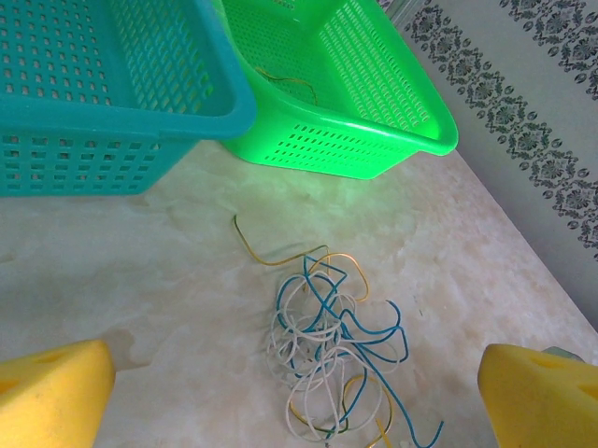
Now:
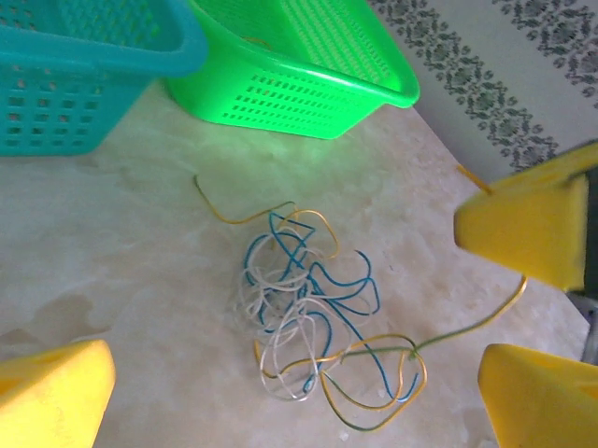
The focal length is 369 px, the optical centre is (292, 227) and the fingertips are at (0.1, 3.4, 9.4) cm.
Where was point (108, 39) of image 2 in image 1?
[171, 106]
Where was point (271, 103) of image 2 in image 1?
[311, 148]
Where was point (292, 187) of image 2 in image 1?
[327, 227]
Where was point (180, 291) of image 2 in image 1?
[216, 329]
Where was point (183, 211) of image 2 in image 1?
[222, 250]
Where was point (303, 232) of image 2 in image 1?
[335, 277]
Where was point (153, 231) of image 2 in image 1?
[194, 270]
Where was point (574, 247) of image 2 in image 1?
out of view
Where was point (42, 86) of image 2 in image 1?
[109, 145]
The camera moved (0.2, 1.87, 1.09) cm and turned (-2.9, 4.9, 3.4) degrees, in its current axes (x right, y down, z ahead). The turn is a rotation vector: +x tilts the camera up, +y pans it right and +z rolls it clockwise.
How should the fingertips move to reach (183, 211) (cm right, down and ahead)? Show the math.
Same point in image 1: (222, 250)
Lens distortion: small
Without the rotation = (222, 250) rotated by (2.9, -4.9, -3.4) degrees = (190, 237)
Parallax in y = 237 - 211 = 26 px
Pixels from centre = 237 - 227 = 10 px
Depth = (focal length · move down - pixels from centre · move ahead) / parallax = (369 · 1.87 - 10 · 1.09) / 26 = (690.03 - 10.9) / 26 = 679.13 / 26 = 26.1 cm
Right of the camera = (x - centre x) · depth / focal length = (183 - 292) · 26.1 / 369 = -7.7 cm
Down from the camera = (y - centre y) · depth / focal length = (211 - 227) · 26.1 / 369 = -1.1 cm
Offset = (right, down, depth) - fingertips = (-7.7, -1.1, 26.1) - (0.1, 3.4, 9.4) = (-7.8, -4.5, 16.7) cm
If I closed now, would that point be between the fingertips? no
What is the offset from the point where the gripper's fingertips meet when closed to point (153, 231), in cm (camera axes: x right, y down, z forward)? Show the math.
Same point in image 1: (194, 270)
Lens distortion: small
Without the rotation = (194, 270) rotated by (2.9, -4.9, -3.4) degrees = (162, 259)
Parallax in y = 259 - 231 = 28 px
Pixels from centre = 259 - 227 = 32 px
Depth = (focal length · move down - pixels from centre · move ahead) / parallax = (369 · 1.87 - 32 · 1.09) / 28 = (690.03 - 34.88) / 28 = 655.15 / 28 = 23.4 cm
Right of the camera = (x - centre x) · depth / focal length = (153 - 292) · 23.4 / 369 = -8.8 cm
Down from the camera = (y - centre y) · depth / focal length = (231 - 227) · 23.4 / 369 = 0.3 cm
Offset = (right, down, depth) - fingertips = (-8.8, 0.3, 23.4) - (0.1, 3.4, 9.4) = (-8.9, -3.1, 14.0) cm
If I closed now, would that point be between the fingertips? no
